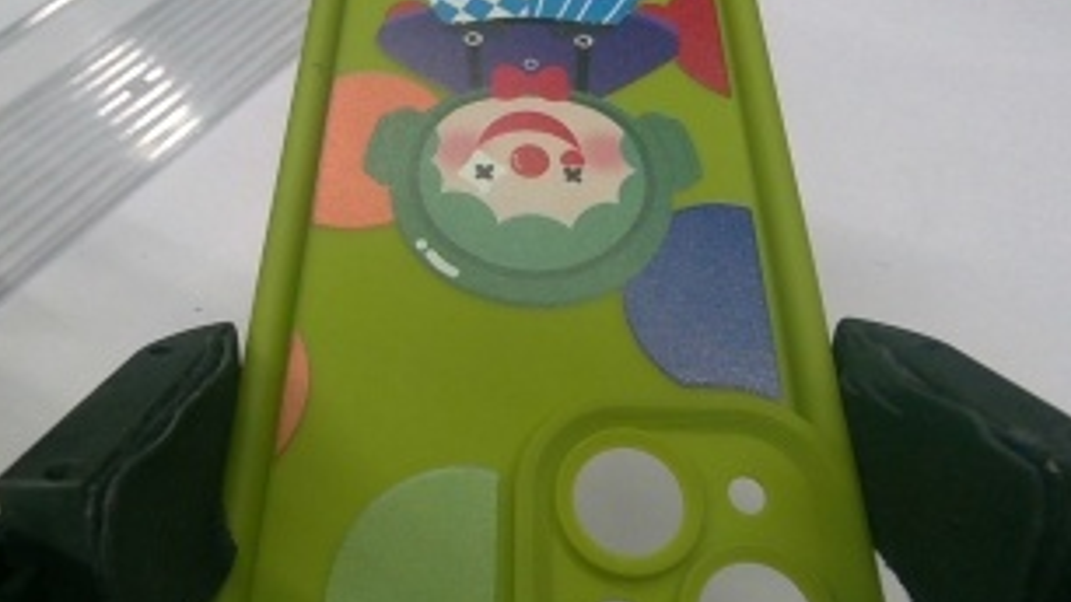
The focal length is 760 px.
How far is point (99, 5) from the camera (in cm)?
36.0
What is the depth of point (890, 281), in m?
0.232
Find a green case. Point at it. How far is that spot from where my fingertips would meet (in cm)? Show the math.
Where the fingertips would meet: pixel (527, 359), depth ≈ 11.2 cm
Green case: pixel (544, 498), depth ≈ 8.0 cm
Forward = object depth - fingertip depth = 8.0 - 11.2 = -3.2 cm
Right of the fingertips ≈ -0.1 cm
Down from the fingertips ≈ 1.3 cm
Distance = √(forward² + right² + down²) = √((-3.2)² + (-0.1)² + 1.3²) = 3.5 cm
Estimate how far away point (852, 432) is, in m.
0.083
